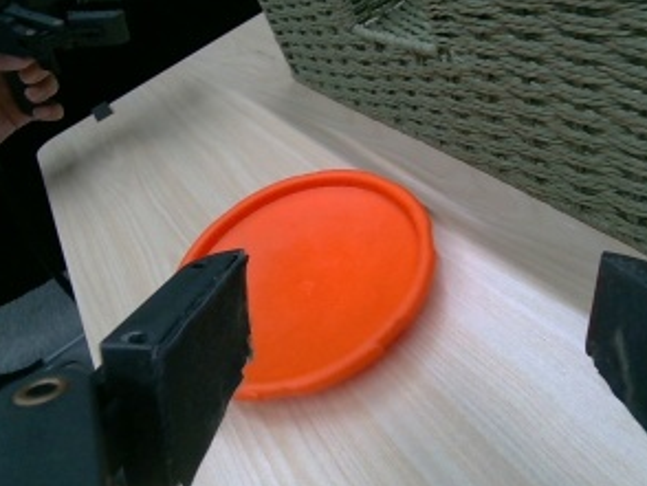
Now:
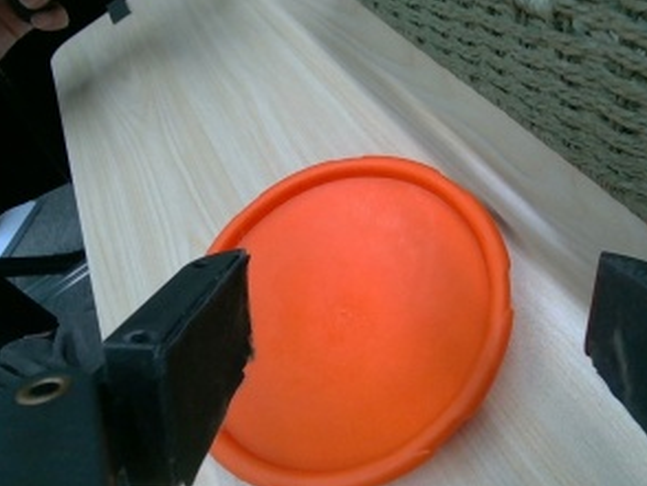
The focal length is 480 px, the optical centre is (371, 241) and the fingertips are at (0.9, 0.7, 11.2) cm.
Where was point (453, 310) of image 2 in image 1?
[391, 263]
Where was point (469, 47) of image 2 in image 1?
[391, 95]
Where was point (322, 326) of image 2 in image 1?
[289, 294]
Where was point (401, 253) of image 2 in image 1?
[351, 237]
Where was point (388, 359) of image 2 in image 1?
[342, 306]
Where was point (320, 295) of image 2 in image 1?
[285, 274]
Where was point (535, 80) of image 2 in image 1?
[436, 104]
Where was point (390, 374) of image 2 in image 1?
[345, 315]
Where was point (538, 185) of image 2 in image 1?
[448, 182]
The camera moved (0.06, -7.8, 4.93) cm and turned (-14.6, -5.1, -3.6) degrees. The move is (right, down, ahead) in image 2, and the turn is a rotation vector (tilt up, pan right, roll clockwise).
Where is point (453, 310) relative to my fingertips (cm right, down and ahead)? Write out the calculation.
Match in image 1: (391, 263)
Lens distortion: small
With the camera's turn undone = (391, 263) rotated by (14.6, 5.1, 3.6) degrees = (438, 142)
Shift in y = 142 - 310 = -168 px
Pixels from centre = 142 - 241 = -99 px
Depth = (focal length * move down - pixels from centre * move ahead) / shift = (480 * (-7.8) - (-99) * 4.93) / (-168) = (-3744 - (-488.07)) / (-168) = -3255.93 / (-168) = 19.4 cm
Right of the camera = (x - centre x) * depth / focal length = (453 - 371) * 19.4 / 480 = 3.3 cm
Down from the camera = (y - centre y) * depth / focal length = (310 - 241) * 19.4 / 480 = 2.8 cm
From the fingertips = (right, down, depth) - fingertips = (3.3, 2.8, 19.4) - (0.9, 0.7, 11.2) = (2.4, 2.1, 8.2) cm
Between the fingers? no
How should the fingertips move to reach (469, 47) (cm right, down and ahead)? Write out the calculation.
Match in image 1: (391, 95)
Lens distortion: small
With the camera's turn undone = (391, 95) rotated by (14.6, 5.1, 3.6) degrees = (454, -52)
Shift in y = -52 - 47 = -99 px
Pixels from centre = -52 - 241 = -293 px
Depth = (focal length * move down - pixels from centre * move ahead) / shift = (480 * (-7.8) - (-293) * 4.93) / (-99) = (-3744 - (-1444.49)) / (-99) = -2299.51 / (-99) = 23.2 cm
Right of the camera = (x - centre x) * depth / focal length = (469 - 371) * 23.2 / 480 = 4.7 cm
Down from the camera = (y - centre y) * depth / focal length = (47 - 241) * 23.2 / 480 = -9.4 cm
From the fingertips = (right, down, depth) - fingertips = (4.7, -9.4, 23.2) - (0.9, 0.7, 11.2) = (3.8, -10.1, 12.0) cm
Between the fingers? no
